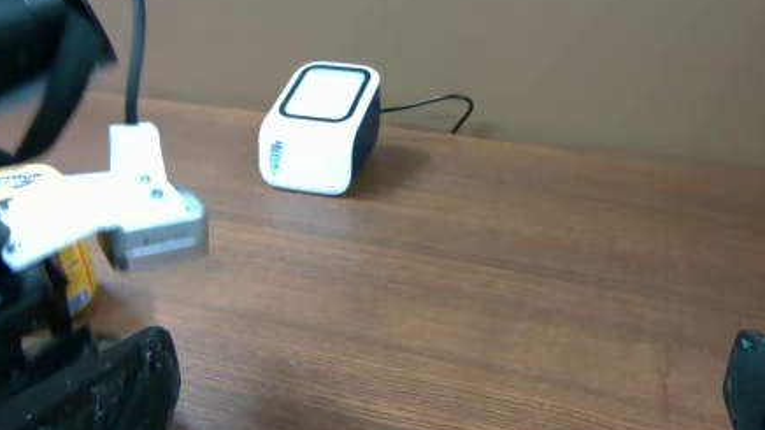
**How far is the white barcode scanner at (320, 130) from the end of the gripper fingers?**
431 mm

